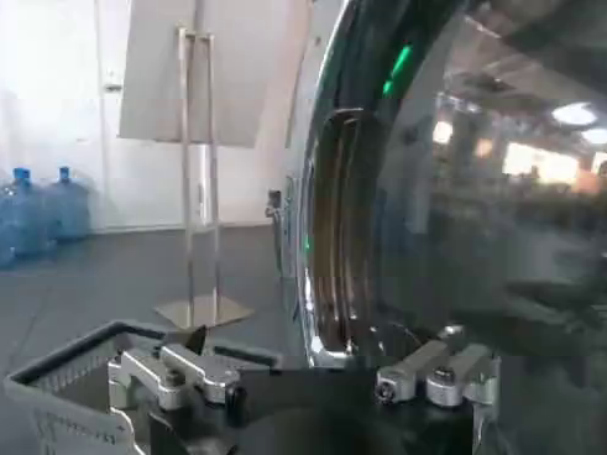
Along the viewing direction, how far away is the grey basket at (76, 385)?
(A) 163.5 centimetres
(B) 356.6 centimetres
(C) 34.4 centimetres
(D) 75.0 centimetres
D
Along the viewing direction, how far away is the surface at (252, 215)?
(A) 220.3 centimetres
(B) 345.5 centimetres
B
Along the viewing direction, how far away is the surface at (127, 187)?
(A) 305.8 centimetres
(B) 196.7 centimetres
A
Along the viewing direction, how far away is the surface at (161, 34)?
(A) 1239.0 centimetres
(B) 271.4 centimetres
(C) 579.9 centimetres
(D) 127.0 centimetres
D
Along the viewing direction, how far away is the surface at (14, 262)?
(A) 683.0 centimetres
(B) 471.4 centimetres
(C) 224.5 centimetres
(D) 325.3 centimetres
C
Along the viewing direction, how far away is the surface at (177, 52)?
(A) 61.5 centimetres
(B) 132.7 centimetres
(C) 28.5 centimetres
B
